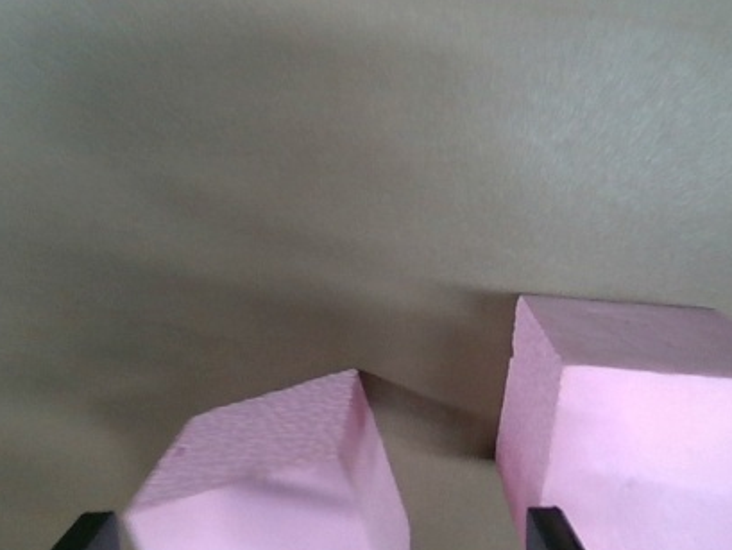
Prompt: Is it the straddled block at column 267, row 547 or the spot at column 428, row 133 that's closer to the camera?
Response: The straddled block at column 267, row 547.

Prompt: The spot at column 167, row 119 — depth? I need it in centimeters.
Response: 20.8 cm.

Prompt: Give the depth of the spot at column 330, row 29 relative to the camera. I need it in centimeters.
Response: 19.9 cm.

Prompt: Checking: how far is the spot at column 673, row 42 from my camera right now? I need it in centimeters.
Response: 19.4 cm.

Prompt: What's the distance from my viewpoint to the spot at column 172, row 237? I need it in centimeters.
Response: 21.8 cm.

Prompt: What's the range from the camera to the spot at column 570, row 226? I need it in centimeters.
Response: 21.0 cm.

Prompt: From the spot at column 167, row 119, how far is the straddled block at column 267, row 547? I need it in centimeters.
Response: 12.5 cm.

